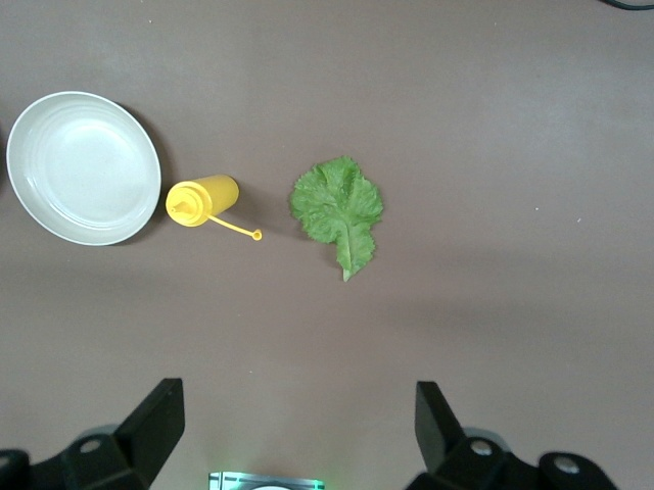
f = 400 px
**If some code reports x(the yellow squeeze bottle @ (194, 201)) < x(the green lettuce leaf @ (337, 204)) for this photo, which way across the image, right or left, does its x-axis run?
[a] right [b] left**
a

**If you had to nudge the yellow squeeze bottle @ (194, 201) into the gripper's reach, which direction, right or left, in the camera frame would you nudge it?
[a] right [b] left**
a

